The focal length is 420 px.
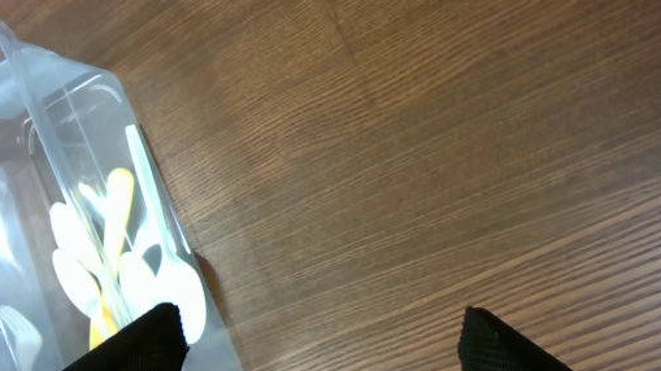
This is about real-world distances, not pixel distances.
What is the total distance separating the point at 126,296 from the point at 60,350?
0.10 metres

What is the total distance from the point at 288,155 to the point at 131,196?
12.6cm

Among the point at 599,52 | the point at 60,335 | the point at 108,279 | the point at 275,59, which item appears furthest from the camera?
the point at 60,335

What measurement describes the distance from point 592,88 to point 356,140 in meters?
0.14

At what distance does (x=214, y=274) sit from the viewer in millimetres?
316

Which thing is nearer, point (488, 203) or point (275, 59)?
point (488, 203)

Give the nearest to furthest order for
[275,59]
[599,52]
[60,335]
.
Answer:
[599,52] → [275,59] → [60,335]

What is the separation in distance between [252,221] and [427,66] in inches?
6.34

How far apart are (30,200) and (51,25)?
14.6 centimetres

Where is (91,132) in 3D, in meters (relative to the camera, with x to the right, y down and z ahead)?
(-0.189, -0.042, 0.326)

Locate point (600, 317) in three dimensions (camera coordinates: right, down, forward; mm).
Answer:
(165, 80, 261)

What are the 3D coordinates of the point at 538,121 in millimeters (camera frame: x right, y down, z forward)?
(127, -40, 259)

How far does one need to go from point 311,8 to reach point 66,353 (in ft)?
1.12

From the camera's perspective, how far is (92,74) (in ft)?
1.03

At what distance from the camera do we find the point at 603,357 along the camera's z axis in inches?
10.35

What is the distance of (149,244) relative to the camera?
31.3 centimetres

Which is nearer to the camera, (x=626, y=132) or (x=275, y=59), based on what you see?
(x=626, y=132)

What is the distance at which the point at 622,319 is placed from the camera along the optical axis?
259 millimetres

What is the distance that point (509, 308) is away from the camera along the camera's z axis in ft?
0.89

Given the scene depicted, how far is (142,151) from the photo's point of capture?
12.38 inches

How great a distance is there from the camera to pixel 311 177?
29.3 centimetres

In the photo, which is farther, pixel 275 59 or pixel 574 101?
pixel 275 59

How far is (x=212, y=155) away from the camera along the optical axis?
12.12 inches
